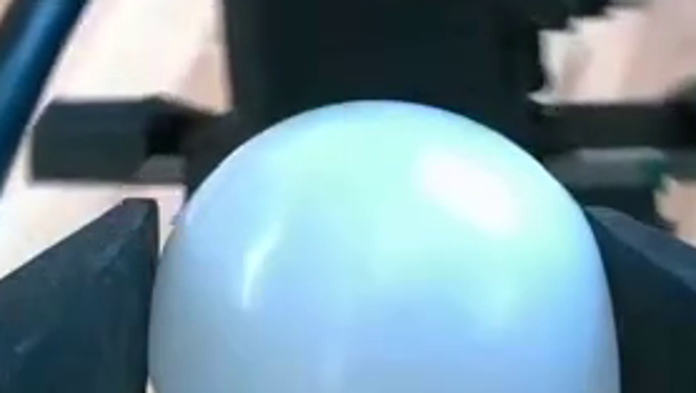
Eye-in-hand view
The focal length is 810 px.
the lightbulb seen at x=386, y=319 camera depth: 8.6 centimeters
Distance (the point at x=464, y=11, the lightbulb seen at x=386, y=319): 7.6 centimeters
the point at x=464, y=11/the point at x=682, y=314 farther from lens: the point at x=464, y=11
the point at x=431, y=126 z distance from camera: 9.5 centimeters
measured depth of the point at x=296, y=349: 8.6 centimeters
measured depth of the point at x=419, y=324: 8.6 centimeters
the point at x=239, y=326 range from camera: 8.8 centimeters
